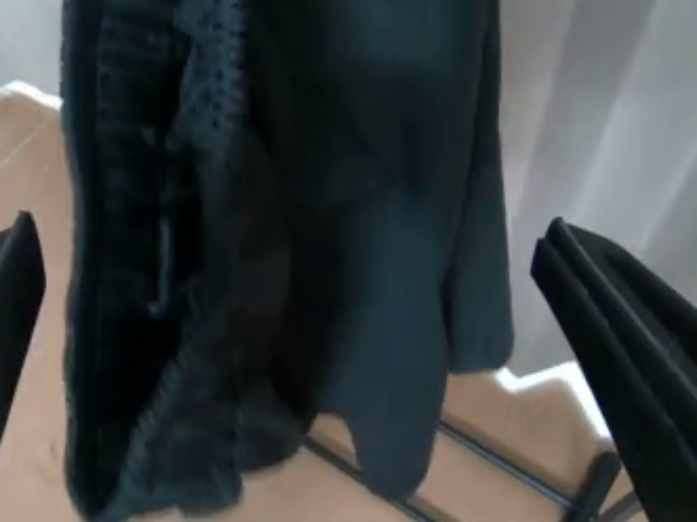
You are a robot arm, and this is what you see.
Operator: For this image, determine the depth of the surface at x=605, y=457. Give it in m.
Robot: 1.27
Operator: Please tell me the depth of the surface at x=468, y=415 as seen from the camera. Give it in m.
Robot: 1.34
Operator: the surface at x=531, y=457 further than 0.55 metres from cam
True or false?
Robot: true
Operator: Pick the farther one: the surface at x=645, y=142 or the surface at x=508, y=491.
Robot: surface at x=508, y=491
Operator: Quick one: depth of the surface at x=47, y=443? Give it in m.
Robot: 1.31
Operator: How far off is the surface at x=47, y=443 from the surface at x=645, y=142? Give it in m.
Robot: 1.17
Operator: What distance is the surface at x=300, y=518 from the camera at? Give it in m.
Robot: 1.23
